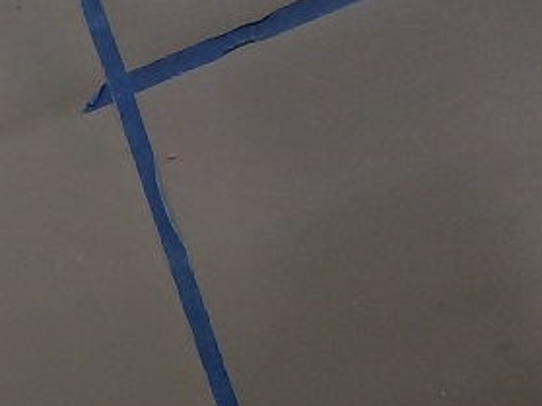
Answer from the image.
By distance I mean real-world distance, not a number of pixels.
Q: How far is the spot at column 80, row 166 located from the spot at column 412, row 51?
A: 152 mm
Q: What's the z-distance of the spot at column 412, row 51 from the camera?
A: 365 mm
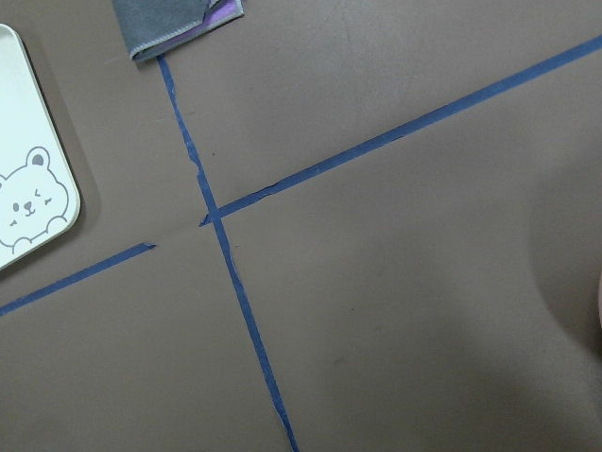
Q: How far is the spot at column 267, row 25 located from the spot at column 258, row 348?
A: 313 mm
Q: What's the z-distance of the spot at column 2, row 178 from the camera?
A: 513 mm
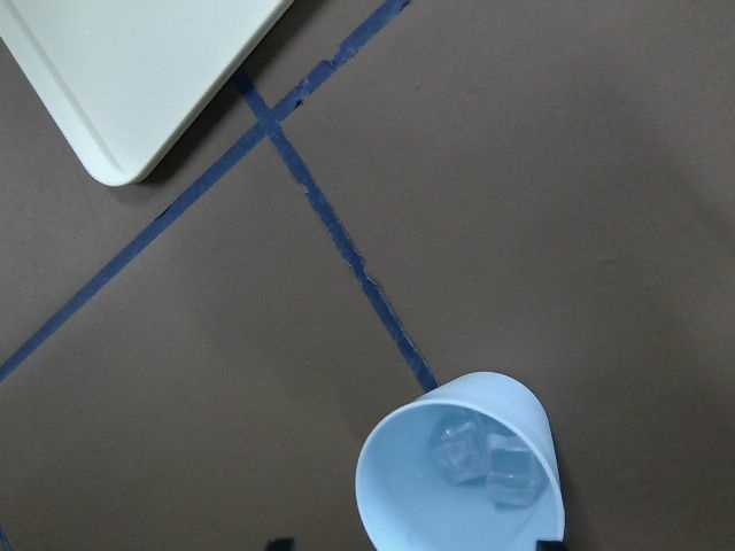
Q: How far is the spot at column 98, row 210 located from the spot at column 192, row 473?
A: 188 mm
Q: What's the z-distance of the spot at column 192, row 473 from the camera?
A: 348 mm
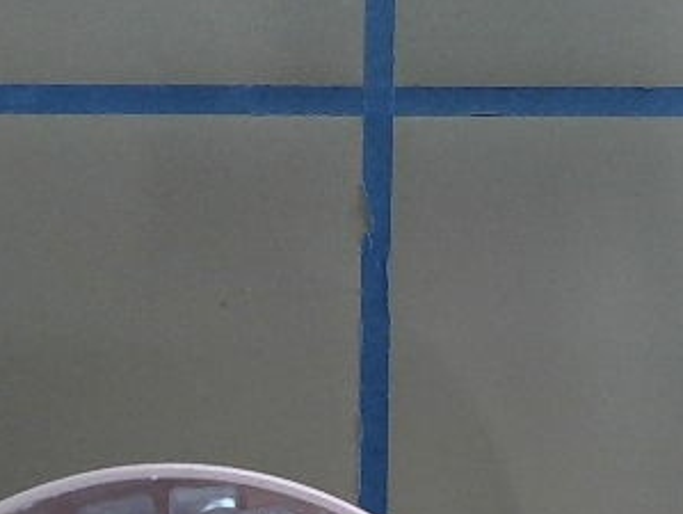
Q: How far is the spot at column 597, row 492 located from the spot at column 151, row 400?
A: 153 mm
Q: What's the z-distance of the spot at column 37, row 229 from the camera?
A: 359 mm
